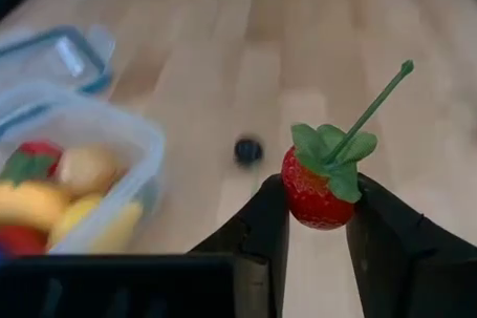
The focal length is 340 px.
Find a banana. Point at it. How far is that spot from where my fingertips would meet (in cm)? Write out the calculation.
Where the fingertips would meet: pixel (318, 192), depth: about 11.0 cm
Banana: pixel (28, 204), depth: about 23.6 cm
Ahead = object depth - fingertip depth = 23.6 - 11.0 = 12.6 cm
Right of the fingertips: about -19.2 cm
Down from the fingertips: about 3.1 cm
Distance = sqrt(ahead^2 + right^2 + down^2) = sqrt(12.6^2 + (-19.2)^2 + 3.1^2) = 23.2 cm
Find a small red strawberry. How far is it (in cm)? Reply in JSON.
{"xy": [324, 154], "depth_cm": 9.3}
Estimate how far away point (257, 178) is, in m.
0.282
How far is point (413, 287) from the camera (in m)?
0.061
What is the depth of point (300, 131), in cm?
9.7
